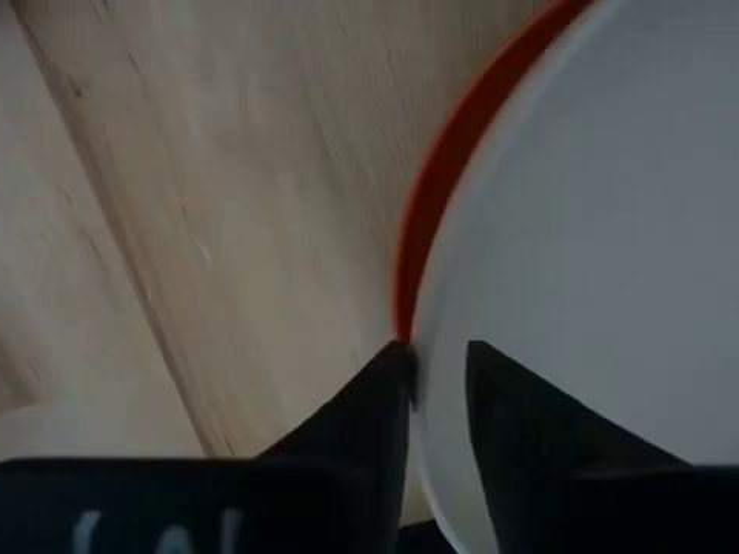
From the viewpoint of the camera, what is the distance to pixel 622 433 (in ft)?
0.211

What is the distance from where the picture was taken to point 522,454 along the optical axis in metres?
0.071

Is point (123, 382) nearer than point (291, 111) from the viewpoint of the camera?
No

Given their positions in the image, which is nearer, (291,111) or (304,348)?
(291,111)

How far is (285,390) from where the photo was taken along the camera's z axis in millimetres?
251

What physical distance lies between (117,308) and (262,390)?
0.076 m

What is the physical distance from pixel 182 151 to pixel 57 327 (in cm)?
10.0

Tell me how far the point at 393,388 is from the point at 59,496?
0.171 ft

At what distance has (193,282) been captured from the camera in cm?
22.9

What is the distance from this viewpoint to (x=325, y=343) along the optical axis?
0.244m

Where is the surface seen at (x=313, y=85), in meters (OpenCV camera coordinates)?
(-0.023, -0.078, 0.205)

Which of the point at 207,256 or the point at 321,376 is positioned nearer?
the point at 207,256

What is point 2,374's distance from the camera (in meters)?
0.238

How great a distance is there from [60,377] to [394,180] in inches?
7.12

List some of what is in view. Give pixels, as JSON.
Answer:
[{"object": "orange plate", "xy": [434, 183]}]

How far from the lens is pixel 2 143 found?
0.672ft

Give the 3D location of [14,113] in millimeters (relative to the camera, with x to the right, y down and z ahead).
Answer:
(-138, -64, 202)

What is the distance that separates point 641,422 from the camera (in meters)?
0.166
